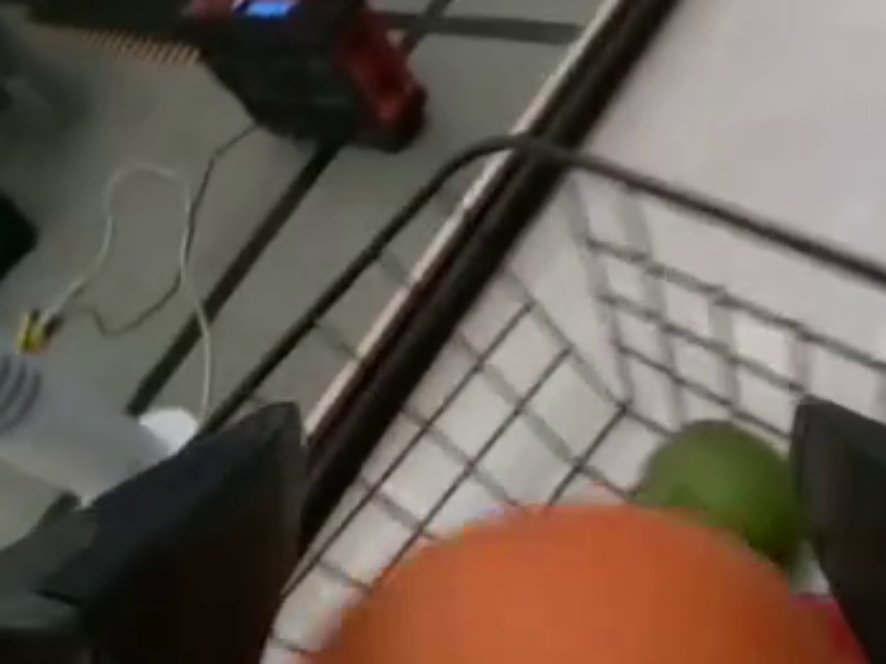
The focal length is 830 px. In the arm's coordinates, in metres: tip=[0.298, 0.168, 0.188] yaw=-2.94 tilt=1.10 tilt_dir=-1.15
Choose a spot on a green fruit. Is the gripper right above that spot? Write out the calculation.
Green fruit: at (714, 479)
Spot straight below the gripper: below the picture
Offset right in the picture ≈ 0.004 m
Offset up in the picture ≈ 0.071 m
Picture right, in the arm's axes = (cos(yaw), sin(yaw)) = (cos(-2.94), sin(-2.94)) = (-0.980, -0.200)
Picture up, in the arm's axes = (-sin(yaw), cos(yaw)) = (0.200, -0.980)
Move = offset right × picture right + offset up × picture up = 0.004 × (-0.980, -0.200) + 0.071 × (0.200, -0.980) = (0.010, -0.070) m
Goal = tip + move = (0.298, 0.168) + (0.010, -0.070) = (0.308, 0.098) m
Distance to move = √(0.010² + (-0.070)²) = 0.071 m
Lined up (within 0.02 m)? 0.071 ≥ 0.02, so no
